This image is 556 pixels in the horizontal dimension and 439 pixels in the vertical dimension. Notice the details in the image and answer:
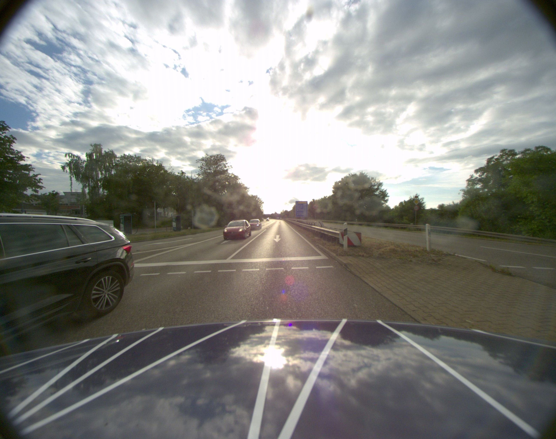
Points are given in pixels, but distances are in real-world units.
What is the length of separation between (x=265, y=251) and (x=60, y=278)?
23.9ft

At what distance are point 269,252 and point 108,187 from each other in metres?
36.1

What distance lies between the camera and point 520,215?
52.2 ft

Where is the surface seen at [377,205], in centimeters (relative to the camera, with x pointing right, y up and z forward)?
(2509, 424, 4957)

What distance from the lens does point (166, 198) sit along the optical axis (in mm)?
45553

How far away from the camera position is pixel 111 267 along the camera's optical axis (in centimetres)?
338

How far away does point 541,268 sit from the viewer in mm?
6346

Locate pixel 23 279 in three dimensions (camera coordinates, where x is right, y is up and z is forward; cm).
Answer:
(-296, -67, 226)

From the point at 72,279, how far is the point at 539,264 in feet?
42.5

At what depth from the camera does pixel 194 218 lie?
114ft

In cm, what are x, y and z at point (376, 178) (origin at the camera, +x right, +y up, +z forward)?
(2156, 967, 4322)

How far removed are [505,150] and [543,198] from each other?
73.0 feet

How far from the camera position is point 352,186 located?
4464cm

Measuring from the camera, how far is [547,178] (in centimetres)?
1276

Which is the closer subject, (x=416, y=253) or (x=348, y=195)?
(x=416, y=253)

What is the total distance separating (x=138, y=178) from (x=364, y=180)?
47356 millimetres

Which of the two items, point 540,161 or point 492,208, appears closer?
point 540,161

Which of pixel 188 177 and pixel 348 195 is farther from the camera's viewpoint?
pixel 188 177

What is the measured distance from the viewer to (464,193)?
1983 centimetres

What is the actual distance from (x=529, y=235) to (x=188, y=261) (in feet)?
72.5

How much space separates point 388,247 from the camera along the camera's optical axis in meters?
8.94

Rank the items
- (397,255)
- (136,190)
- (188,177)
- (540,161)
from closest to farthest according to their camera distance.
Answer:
(397,255)
(540,161)
(136,190)
(188,177)

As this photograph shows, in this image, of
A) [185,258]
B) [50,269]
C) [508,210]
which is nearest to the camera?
[50,269]
